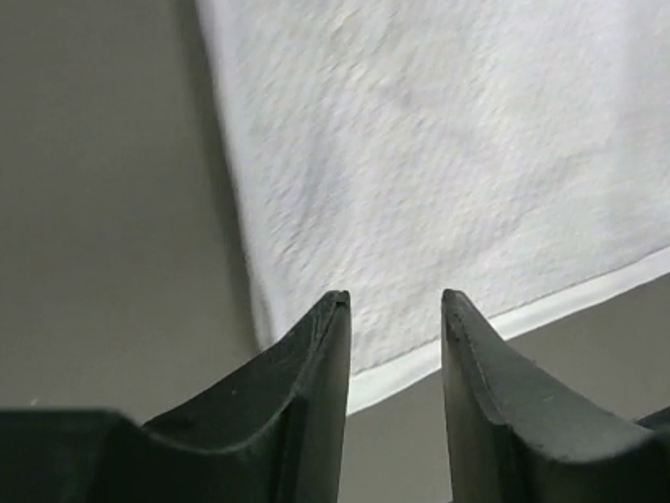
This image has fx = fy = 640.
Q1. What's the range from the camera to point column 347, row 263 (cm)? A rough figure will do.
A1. Approximately 22 cm.

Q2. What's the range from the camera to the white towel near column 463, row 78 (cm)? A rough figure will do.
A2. Approximately 22 cm.

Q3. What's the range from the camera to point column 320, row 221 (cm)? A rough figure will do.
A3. Approximately 21 cm.

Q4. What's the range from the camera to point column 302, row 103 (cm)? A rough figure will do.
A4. Approximately 20 cm.

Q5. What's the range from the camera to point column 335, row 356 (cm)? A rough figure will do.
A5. Approximately 11 cm.

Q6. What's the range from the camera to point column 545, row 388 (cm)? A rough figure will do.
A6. Approximately 9 cm.

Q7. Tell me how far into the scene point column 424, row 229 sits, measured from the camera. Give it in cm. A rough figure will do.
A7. Estimated at 23 cm.

